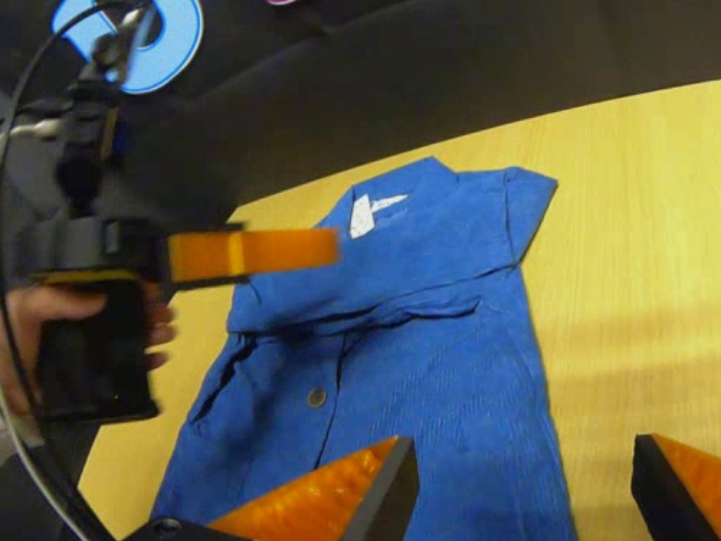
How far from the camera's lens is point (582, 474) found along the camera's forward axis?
0.751ft

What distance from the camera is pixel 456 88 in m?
0.559

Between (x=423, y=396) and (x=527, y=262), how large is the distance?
16.2cm

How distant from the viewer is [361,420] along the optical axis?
356mm

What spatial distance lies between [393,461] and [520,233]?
31.8 cm

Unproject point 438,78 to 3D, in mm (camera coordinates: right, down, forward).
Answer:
(88, -285, 552)

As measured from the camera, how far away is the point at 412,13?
472 mm

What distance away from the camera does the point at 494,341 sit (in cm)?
33.0

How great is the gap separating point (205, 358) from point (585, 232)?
52.8 cm

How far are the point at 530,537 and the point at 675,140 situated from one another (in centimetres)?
43.6

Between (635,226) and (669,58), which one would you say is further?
(669,58)

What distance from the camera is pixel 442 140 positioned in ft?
2.153

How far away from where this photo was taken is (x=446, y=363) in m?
0.345

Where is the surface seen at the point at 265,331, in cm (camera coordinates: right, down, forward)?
(-11.1, 7.7, 51.8)

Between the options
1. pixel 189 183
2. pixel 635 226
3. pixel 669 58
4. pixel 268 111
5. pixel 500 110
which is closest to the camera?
pixel 635 226

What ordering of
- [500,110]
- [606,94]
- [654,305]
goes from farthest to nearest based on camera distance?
[500,110] → [606,94] → [654,305]

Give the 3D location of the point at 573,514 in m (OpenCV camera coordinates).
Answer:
(0.110, 0.165, 0.213)

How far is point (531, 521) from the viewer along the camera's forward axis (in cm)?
22.0

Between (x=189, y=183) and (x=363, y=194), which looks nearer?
(x=363, y=194)

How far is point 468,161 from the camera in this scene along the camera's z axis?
0.574 metres

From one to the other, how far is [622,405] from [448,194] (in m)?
0.343

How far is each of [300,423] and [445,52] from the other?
1.640 ft

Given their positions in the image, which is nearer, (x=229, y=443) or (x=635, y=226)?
(x=635, y=226)
